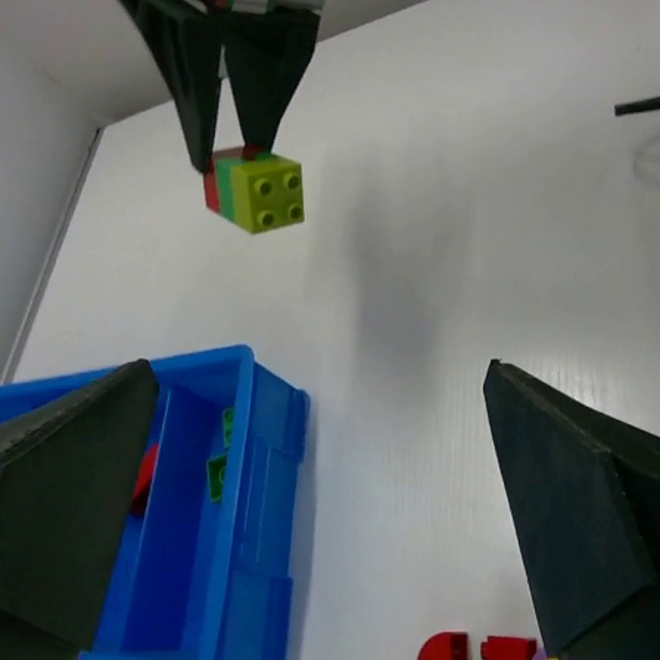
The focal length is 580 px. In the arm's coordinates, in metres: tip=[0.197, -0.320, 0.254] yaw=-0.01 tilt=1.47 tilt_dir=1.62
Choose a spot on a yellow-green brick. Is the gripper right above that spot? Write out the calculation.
Yellow-green brick: at (265, 184)
Where the gripper would land: (529, 544)
Offset right in the picture ≈ -0.060 m
Offset up in the picture ≈ 0.139 m
Picture right, in the arm's axes = (cos(yaw), sin(yaw)) = (cos(-0.01), sin(-0.01)) = (1.000, -0.010)
Picture up, in the arm's axes = (-sin(yaw), cos(yaw)) = (0.010, 1.000)
Move = offset right × picture right + offset up × picture up = -0.060 × (1.000, -0.010) + 0.139 × (0.010, 1.000) = (-0.059, 0.140) m
New position = tip + move = (0.197, -0.320) + (-0.059, 0.140) = (0.138, -0.180) m
Length of the move = √((-0.059)² + 0.140²) = 0.152 m
Lined up (within 0.02 m)? 0.152 ≥ 0.02, so no
